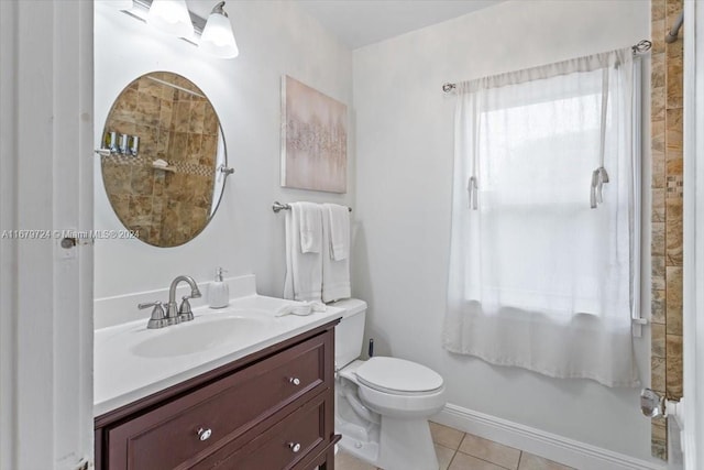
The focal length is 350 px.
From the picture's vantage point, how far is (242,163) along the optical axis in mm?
1621

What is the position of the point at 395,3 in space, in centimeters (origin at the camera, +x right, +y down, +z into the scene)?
(24, -127, 192)

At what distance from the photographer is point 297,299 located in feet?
5.77

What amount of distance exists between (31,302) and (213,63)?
4.66 ft

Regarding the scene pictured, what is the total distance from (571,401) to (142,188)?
2.19 metres

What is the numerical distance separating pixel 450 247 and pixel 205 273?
4.36ft

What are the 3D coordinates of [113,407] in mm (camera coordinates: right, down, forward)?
(-469, 340, 687)

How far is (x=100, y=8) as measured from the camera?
3.69 feet

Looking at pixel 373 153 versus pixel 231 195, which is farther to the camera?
pixel 373 153

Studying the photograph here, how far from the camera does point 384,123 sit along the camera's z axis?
7.52 ft

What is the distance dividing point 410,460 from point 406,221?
1296mm

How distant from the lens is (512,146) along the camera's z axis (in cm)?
186

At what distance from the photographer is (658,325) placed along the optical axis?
5.02ft

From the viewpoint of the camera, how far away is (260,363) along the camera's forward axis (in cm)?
101

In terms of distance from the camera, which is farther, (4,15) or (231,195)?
(231,195)

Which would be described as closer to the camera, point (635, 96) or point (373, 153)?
point (635, 96)

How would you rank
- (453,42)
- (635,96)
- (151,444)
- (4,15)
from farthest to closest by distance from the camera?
(453,42) > (635,96) > (151,444) > (4,15)

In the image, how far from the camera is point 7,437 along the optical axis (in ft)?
1.05

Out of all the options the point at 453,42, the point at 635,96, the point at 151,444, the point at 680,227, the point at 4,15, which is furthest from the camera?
the point at 453,42

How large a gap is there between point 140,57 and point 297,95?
810 mm

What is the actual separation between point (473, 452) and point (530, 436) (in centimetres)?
31

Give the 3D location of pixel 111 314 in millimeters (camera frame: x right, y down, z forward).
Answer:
(-787, 259, 1142)

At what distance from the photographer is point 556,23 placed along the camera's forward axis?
1775mm
